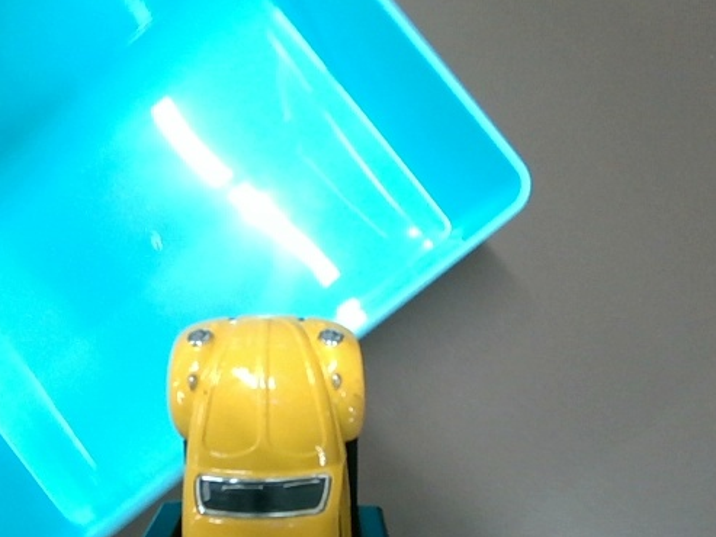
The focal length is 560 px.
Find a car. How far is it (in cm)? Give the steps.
Position in the image: (265, 388)
Opposite edges: (183, 500), (350, 500)
Apparent size = 350 − 183 = 167 px
Actual size ≈ 4.0 cm
Distance from the camera = focal length × actual size / apparent size = 560 × 4.0 / 167 = 13.4 cm
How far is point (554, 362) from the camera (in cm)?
34.2
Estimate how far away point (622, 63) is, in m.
0.341
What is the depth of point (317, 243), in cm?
34.7
